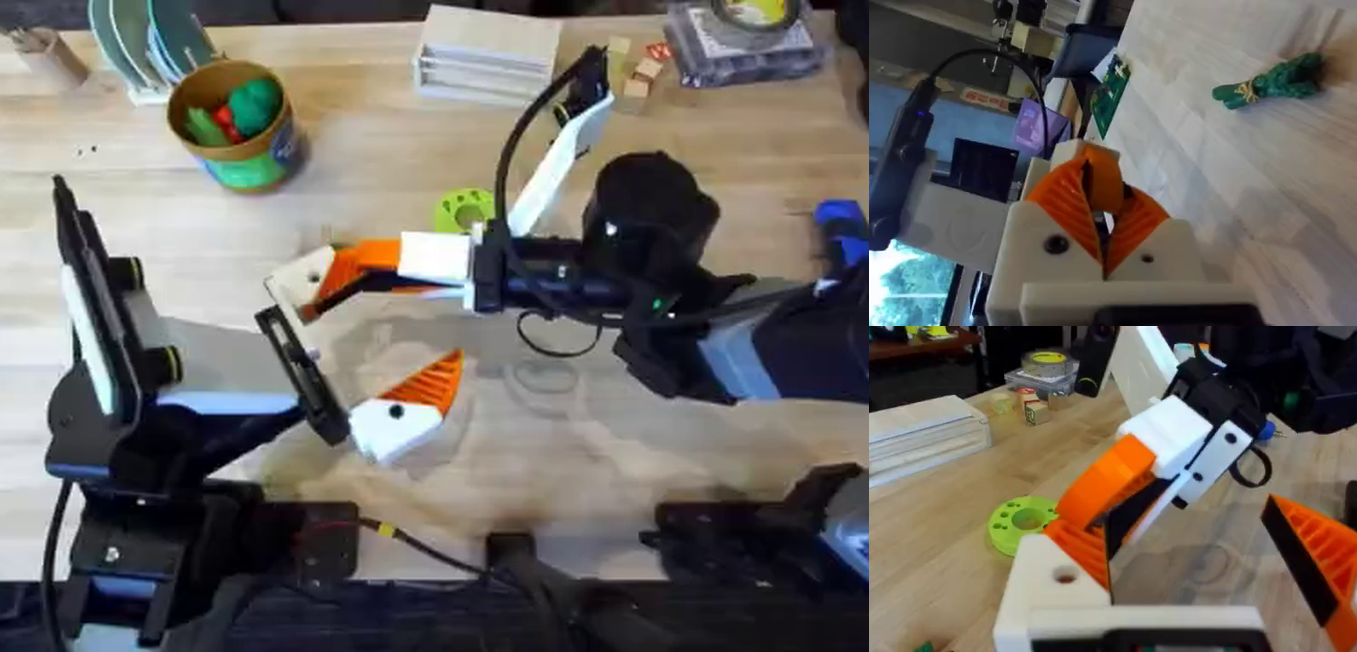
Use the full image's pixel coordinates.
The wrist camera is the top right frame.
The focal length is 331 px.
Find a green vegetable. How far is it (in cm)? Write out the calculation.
Pixel: (1271, 81)
Edge pixels: (1225, 105), (1320, 69)
Size in the image = √((1320 - 1225)² + (105 - 69)²) = 102 px
True size ≈ 8.8 cm
Depth = focal length · true size / size in the image = 331 · 8.8 / 102 = 28.6 cm
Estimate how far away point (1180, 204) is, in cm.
39.4
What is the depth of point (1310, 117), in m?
0.254
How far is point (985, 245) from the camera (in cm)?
26.2
